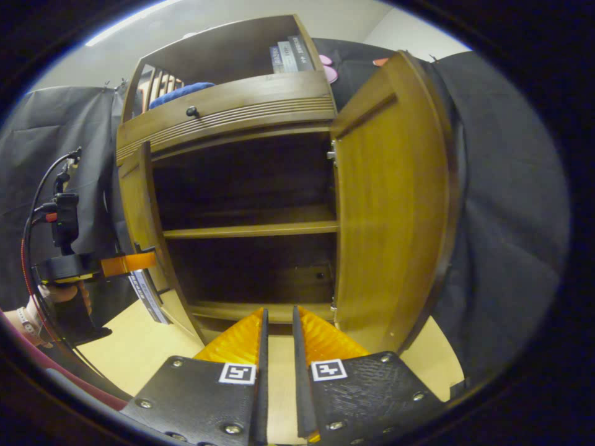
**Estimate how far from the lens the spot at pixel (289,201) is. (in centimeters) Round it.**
About 69 cm from the camera.

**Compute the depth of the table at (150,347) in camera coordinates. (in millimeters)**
It's roughly 363 mm from the lens.

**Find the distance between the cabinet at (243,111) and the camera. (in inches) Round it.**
It's about 13 in away.

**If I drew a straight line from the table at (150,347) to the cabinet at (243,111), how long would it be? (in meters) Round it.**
It comes to 0.76 m.

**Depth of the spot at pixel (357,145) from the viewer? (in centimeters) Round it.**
Roughly 22 cm.

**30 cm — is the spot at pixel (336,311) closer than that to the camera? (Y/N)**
N

